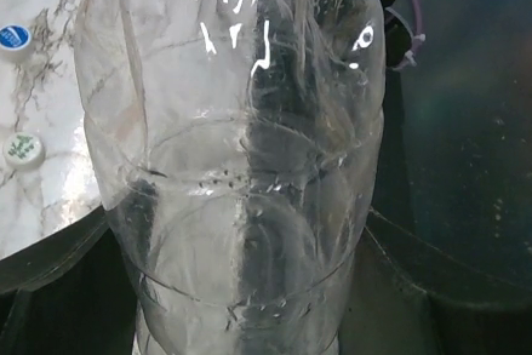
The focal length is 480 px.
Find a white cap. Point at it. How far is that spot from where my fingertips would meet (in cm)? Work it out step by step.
Where the fingertips would meet: pixel (239, 193), depth ≈ 14.9 cm
White cap: pixel (23, 148), depth ≈ 38.0 cm
Ahead = object depth - fingertip depth = 38.0 - 14.9 = 23.1 cm
Right of the fingertips ≈ -18.4 cm
Down from the fingertips ≈ -0.6 cm
Total distance = sqrt(ahead^2 + right^2 + down^2) = sqrt(23.1^2 + (-18.4)^2 + (-0.6)^2) = 29.5 cm
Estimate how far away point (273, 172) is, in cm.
7.1
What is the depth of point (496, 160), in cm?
50.6
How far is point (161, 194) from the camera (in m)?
0.07
